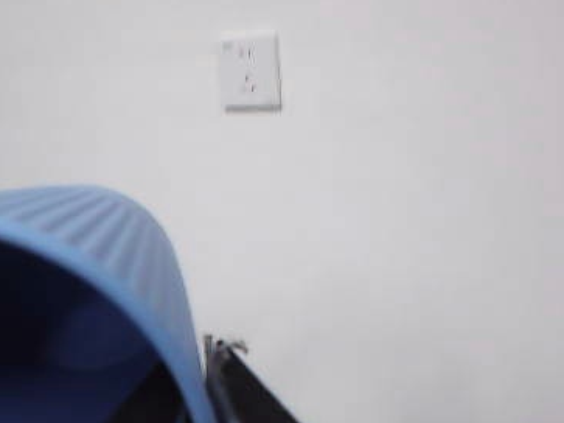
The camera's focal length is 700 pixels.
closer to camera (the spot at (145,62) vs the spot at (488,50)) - the spot at (488,50)
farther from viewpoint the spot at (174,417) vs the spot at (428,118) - the spot at (428,118)
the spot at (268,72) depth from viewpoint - 801 mm
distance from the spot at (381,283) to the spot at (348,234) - 70 mm
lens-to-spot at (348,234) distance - 841 mm
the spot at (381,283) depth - 840 mm
